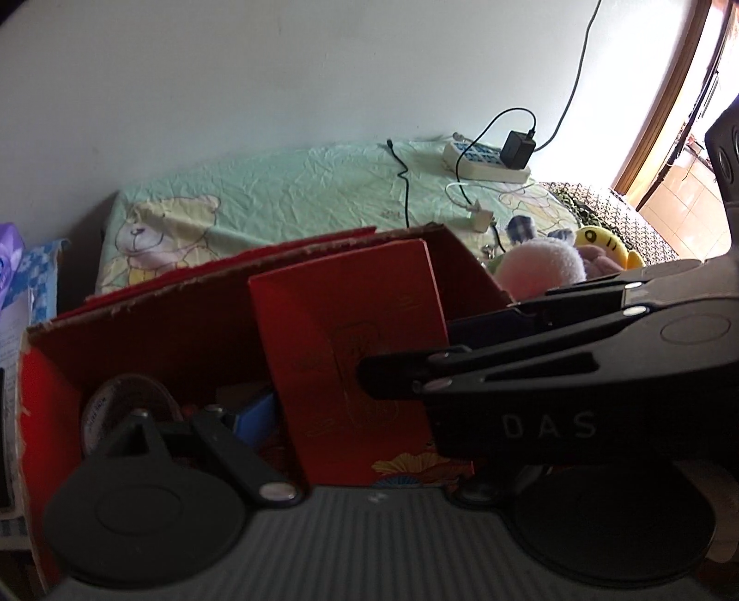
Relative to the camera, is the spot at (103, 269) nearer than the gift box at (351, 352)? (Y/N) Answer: N
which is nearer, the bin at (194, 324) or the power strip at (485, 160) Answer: The bin
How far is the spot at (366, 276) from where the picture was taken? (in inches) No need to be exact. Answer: 5 in
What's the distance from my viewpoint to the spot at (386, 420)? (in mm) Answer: 131 mm
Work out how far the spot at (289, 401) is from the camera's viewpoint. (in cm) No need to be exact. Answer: 12 cm
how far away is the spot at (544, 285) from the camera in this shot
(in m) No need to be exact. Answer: 0.24 m
